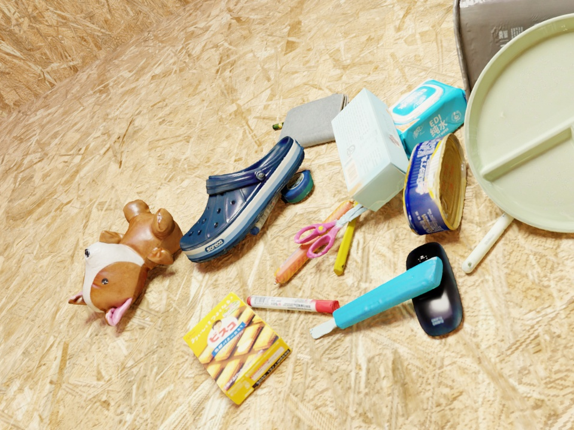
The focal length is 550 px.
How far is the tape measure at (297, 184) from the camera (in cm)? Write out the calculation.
Edges: (310, 171), (284, 202)
Physical size across the line of sight ≈ 6.4 cm
Size in pixels = √((310 − 284)² + (202 − 171)²) = 40 px
Distance = focal length × physical size / size in pixels = 550 × 6.4 / 40 = 88.0 cm
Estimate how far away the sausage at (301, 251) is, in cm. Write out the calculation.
Edges: (354, 202), (275, 282)
Physical size across the line of sight ≈ 15.5 cm
Size in pixels = √((354 − 275)² + (282 − 202)²) = 112 px
Distance = focal length × physical size / size in pixels = 550 × 15.5 / 112 = 76.1 cm
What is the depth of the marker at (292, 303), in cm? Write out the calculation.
Edges: (246, 301), (338, 307)
Physical size across the line of sight ≈ 11.7 cm
Size in pixels = √((338 − 246)² + (307 − 301)²) = 92 px
Distance = focal length × physical size / size in pixels = 550 × 11.7 / 92 = 69.9 cm
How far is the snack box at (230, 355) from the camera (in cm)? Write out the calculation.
Edges: (202, 318), (262, 382)
Physical size across the line of sight ≈ 10.8 cm
Size in pixels = √((262 − 202)² + (382 − 318)²) = 88 px
Distance = focal length × physical size / size in pixels = 550 × 10.8 / 88 = 67.5 cm
